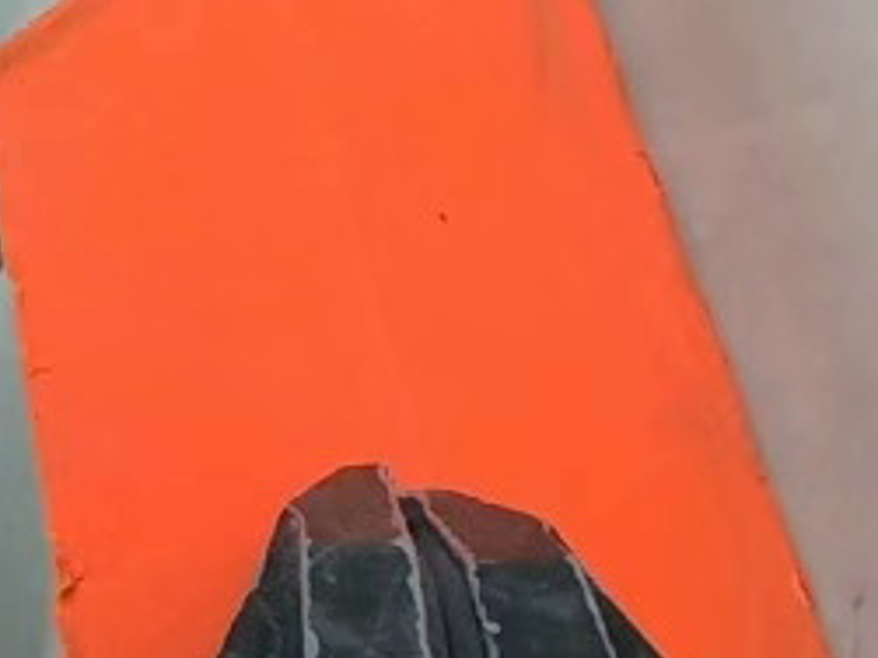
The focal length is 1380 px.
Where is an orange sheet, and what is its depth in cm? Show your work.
Position in the image: (334, 208)
Endpoints: (57, 539), (707, 322)
Span in pixels = √((707 − 57)² + (539 − 322)²) = 685 px
Real span ≈ 6.4 cm
Depth = focal length × real span / span in pixels = 1380 × 6.4 / 685 = 12.9 cm
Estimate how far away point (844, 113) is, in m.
0.119
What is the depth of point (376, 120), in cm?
13.1
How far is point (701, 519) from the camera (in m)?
0.123
